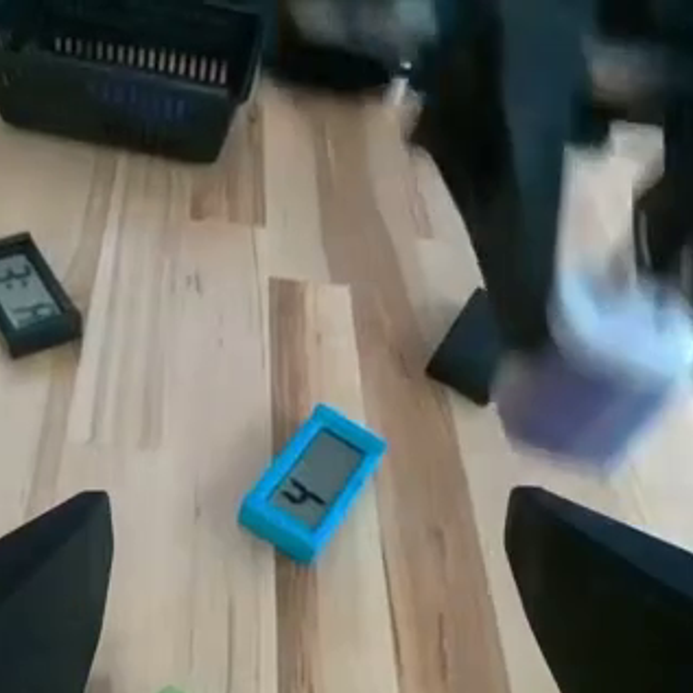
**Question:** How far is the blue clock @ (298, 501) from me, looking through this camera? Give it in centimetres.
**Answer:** About 28.3 centimetres.

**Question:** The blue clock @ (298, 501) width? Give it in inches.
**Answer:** About 1.4 inches.

